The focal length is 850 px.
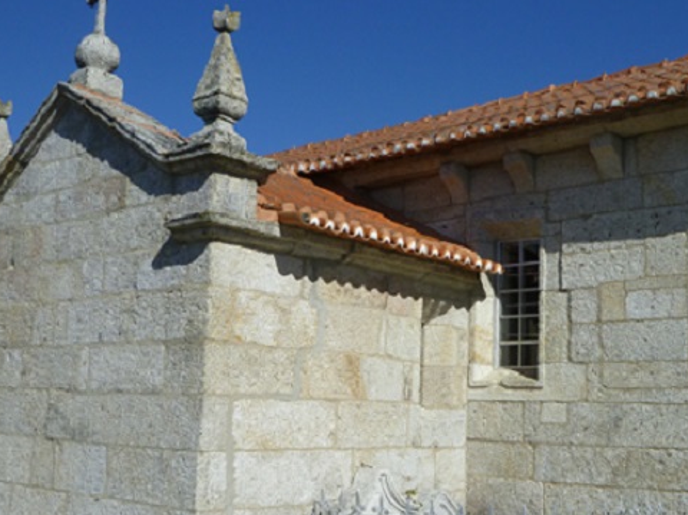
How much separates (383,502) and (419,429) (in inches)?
35.9

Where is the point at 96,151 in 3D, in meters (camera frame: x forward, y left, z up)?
(7.06, 2.03, 0.87)

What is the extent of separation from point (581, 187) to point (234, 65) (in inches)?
131

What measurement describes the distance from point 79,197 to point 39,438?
203 cm

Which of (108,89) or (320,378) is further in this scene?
(108,89)

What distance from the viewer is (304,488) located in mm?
6431

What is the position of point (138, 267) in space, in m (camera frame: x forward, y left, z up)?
(6.48, 1.56, -0.08)

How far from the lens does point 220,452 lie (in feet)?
19.2

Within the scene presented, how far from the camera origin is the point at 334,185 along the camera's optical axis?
9498 millimetres

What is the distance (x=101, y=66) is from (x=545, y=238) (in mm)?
4474

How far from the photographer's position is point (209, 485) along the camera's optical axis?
575 cm

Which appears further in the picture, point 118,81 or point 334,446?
point 118,81

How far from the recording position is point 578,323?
7.53 m

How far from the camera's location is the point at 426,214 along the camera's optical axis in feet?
29.0

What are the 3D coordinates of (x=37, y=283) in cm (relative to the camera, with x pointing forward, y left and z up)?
(742, 266, -23)

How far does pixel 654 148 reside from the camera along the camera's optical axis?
7324 mm

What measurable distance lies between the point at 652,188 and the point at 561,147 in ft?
2.98

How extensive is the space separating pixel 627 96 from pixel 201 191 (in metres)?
3.48

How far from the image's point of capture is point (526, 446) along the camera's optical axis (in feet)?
25.0

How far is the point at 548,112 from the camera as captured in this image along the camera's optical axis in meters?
7.38

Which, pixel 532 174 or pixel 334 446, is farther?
pixel 532 174
